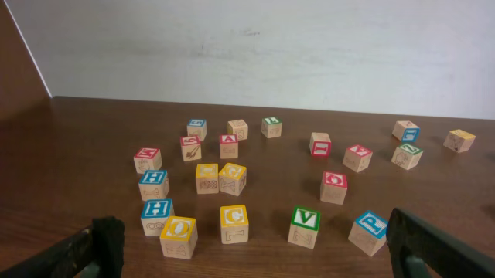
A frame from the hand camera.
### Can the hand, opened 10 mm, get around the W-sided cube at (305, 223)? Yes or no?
no

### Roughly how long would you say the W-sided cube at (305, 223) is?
approximately 41 mm

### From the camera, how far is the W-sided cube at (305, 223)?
approximately 276 mm

